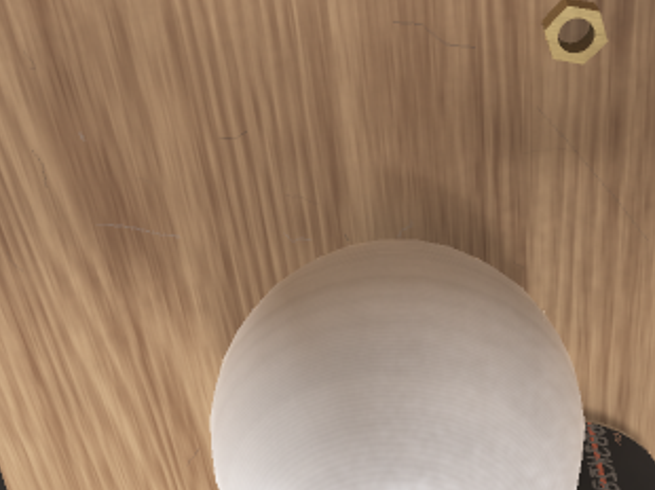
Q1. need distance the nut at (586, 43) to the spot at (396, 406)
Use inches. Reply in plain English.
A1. Measured point to point, the nut at (586, 43) and the spot at (396, 406) are 2.8 inches apart.

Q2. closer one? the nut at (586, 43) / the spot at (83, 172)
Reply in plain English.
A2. Between the nut at (586, 43) and the spot at (83, 172), the one closer to the camera is the nut at (586, 43).

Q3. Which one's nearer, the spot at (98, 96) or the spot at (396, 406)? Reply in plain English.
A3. Measured from the camera, the closer of the spot at (98, 96) and the spot at (396, 406) is the spot at (396, 406).

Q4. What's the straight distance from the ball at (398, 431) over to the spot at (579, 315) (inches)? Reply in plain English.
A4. Between the ball at (398, 431) and the spot at (579, 315), the distance is 2.9 inches.

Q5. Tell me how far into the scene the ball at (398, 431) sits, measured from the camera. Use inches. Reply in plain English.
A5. The camera depth at the ball at (398, 431) is 5.1 inches.

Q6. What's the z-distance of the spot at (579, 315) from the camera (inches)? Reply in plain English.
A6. In camera coordinates, the spot at (579, 315) has a depth of 7.4 inches.

